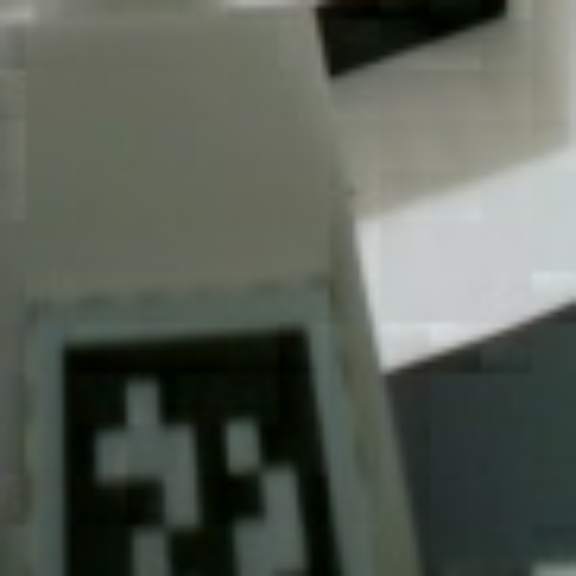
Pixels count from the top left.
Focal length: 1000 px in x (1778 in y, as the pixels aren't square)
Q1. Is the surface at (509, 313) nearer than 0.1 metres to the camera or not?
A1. No.

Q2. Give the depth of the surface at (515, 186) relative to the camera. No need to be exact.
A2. ~0.20 metres.

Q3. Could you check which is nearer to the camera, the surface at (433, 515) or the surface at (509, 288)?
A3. The surface at (509, 288).

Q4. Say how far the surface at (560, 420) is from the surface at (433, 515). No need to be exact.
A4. ~0.03 metres.

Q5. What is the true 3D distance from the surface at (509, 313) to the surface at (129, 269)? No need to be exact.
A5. ~0.14 metres.

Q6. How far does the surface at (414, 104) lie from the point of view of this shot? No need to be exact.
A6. ~0.21 metres.

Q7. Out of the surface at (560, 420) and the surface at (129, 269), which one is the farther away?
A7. The surface at (560, 420).

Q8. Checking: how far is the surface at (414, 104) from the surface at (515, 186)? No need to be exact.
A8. ~0.02 metres.

